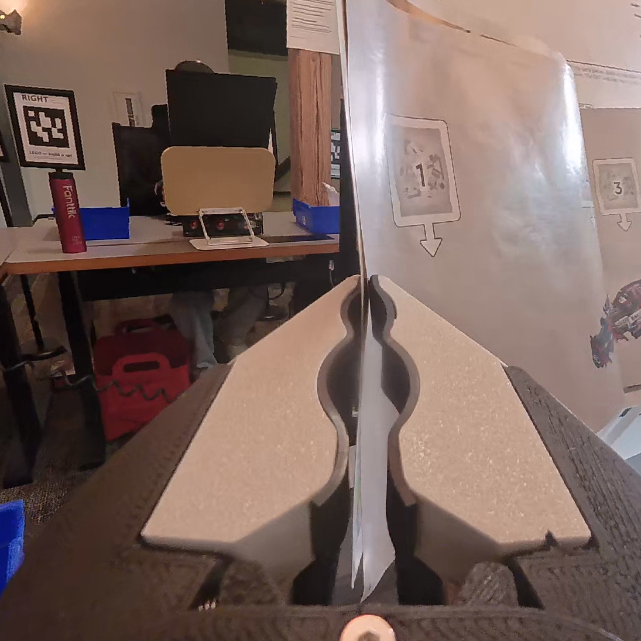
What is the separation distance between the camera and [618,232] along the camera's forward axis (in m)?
0.292

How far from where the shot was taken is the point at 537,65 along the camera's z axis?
0.197 metres

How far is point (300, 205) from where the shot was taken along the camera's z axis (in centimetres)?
189.2

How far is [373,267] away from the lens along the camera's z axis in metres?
0.149

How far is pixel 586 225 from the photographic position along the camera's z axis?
204 millimetres

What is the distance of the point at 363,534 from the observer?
0.153m

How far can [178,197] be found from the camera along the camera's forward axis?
5.068 feet

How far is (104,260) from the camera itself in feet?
4.501

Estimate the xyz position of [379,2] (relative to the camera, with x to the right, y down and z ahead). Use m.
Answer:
(0.020, -0.101, 0.150)

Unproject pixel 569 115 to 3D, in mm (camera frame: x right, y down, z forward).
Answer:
(115, -94, 206)

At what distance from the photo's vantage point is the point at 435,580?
0.310 m

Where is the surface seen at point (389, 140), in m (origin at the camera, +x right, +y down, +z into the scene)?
(0.025, -0.062, 0.160)
